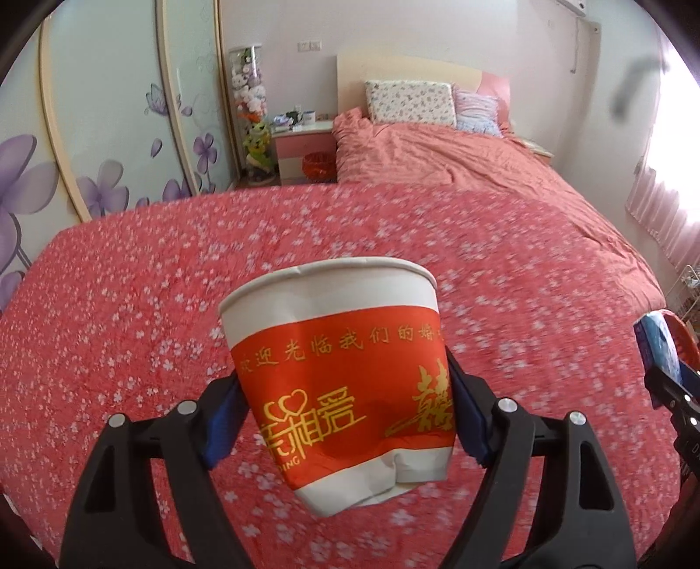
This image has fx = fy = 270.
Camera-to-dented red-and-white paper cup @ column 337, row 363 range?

79 millimeters

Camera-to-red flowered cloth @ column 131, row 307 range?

224 millimeters

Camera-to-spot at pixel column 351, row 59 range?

1437 millimeters

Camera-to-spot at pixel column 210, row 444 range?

61 millimeters

